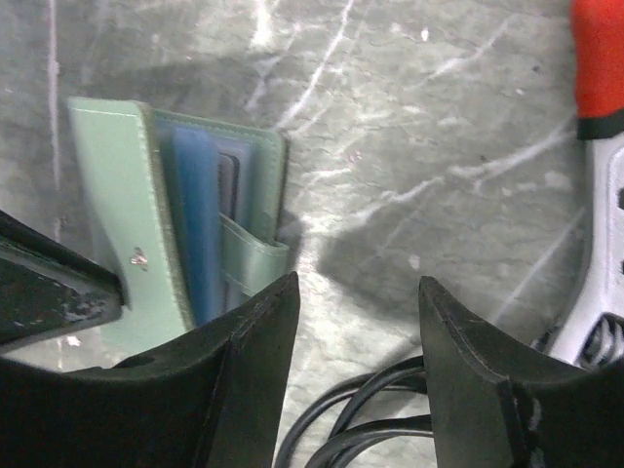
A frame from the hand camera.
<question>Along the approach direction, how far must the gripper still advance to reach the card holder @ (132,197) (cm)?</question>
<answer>Roughly 1.8 cm.</answer>
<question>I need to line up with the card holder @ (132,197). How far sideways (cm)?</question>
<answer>7.5 cm to the left.</answer>
